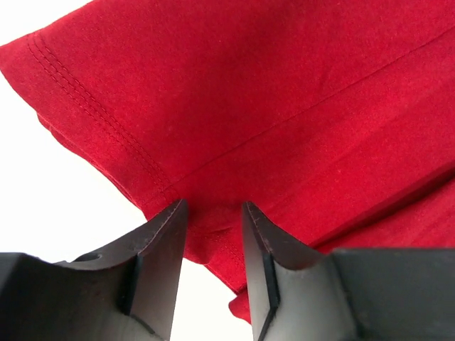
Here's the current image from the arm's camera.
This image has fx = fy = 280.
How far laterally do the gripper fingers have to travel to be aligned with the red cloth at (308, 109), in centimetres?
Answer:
Close to 4.8 centimetres right.
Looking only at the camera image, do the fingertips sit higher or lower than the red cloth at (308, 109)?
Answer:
The fingertips are lower in the camera image.
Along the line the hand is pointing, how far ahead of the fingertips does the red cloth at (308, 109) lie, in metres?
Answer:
Still 0.034 metres.
